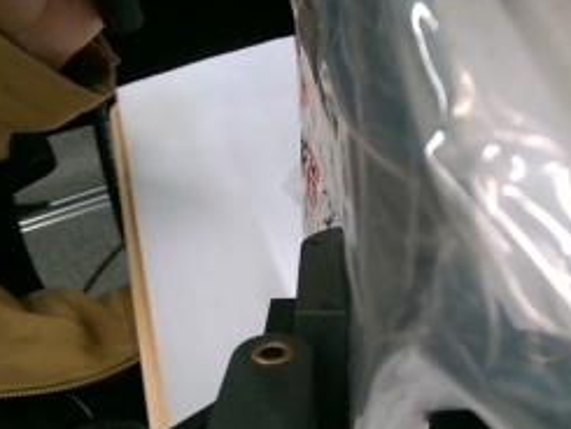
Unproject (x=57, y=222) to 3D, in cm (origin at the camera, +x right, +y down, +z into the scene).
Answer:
(-63.4, 2.5, 148.5)

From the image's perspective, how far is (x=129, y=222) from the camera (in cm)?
44.0

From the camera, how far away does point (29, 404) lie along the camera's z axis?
1.128 ft

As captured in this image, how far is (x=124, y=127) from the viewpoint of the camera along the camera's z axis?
51.2 centimetres

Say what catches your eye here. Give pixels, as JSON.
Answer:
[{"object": "bag", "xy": [544, 187]}]

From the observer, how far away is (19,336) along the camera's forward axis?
0.386m

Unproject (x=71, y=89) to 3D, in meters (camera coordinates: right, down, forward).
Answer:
(-0.126, -0.074, 0.318)

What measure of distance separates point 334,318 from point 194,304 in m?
0.290

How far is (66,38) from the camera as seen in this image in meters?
0.297

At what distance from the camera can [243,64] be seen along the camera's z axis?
0.543 metres

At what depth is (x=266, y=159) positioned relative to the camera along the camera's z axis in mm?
439

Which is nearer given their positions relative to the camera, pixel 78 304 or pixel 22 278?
pixel 78 304

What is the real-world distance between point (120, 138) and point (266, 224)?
201 millimetres

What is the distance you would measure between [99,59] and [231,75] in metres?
0.216

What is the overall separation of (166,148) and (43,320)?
0.178 meters

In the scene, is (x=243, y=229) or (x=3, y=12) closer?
(x=3, y=12)

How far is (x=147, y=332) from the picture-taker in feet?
1.183

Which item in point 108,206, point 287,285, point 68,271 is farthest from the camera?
point 108,206
